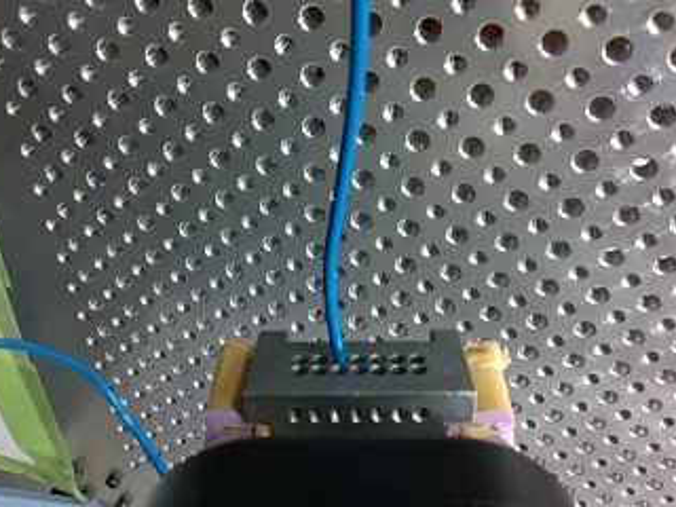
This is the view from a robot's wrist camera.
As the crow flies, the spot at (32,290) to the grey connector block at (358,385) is 11.3 inches.
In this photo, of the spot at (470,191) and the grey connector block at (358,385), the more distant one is the spot at (470,191).
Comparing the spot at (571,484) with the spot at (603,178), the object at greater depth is the spot at (571,484).
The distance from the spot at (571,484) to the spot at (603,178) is 7.5 inches.
